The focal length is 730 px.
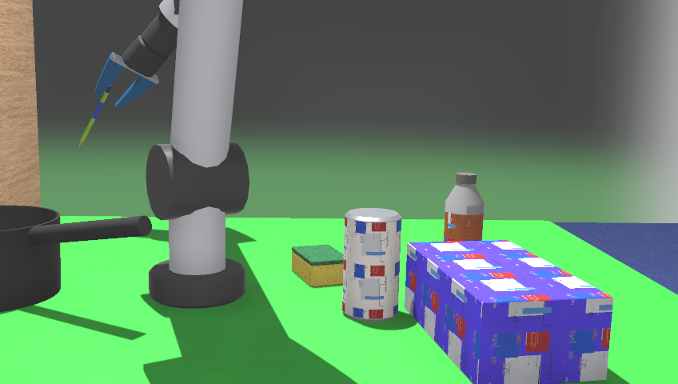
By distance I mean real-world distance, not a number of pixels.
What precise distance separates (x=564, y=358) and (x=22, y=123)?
247.4 cm

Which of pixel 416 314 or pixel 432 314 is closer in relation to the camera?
pixel 432 314

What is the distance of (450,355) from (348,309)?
0.153 metres

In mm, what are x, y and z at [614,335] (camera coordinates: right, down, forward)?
(307, 160, 813)

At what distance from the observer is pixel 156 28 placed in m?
1.137

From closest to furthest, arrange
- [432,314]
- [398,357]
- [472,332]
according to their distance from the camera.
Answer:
[472,332] < [398,357] < [432,314]

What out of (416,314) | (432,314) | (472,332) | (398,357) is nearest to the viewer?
(472,332)

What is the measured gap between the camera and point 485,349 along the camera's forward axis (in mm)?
661

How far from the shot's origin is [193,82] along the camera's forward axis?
823 millimetres

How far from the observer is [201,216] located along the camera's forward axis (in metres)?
0.874

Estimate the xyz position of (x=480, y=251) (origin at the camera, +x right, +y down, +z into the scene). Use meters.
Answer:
(0.162, 0.068, 0.839)

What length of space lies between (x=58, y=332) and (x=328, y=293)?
0.328 m

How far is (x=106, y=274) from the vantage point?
1003 millimetres

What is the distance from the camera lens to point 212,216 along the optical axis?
34.67 inches

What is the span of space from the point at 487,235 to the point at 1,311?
0.800 m

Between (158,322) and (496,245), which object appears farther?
(496,245)

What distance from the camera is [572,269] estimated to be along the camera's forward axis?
3.570 ft

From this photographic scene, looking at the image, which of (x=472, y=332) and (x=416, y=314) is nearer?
(x=472, y=332)

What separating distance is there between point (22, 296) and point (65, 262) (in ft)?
0.679

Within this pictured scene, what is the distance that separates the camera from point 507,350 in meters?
0.665

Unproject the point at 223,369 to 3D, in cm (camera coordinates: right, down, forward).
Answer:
(-11.0, 16.9, 69.7)

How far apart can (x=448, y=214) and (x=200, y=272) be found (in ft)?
1.254

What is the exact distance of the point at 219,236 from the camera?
0.893 meters
